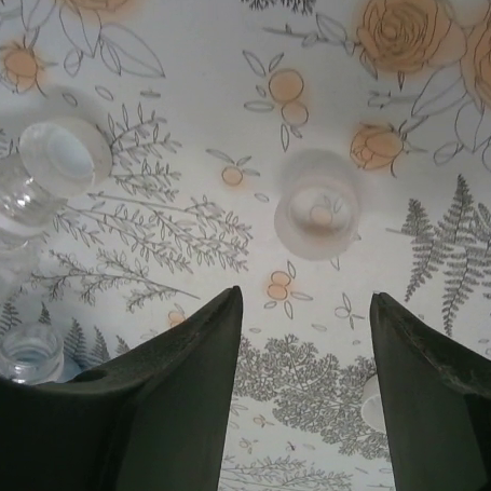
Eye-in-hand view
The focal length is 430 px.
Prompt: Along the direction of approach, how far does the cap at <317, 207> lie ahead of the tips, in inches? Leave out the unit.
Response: 1.6

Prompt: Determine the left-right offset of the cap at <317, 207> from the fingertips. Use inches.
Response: right by 0.2

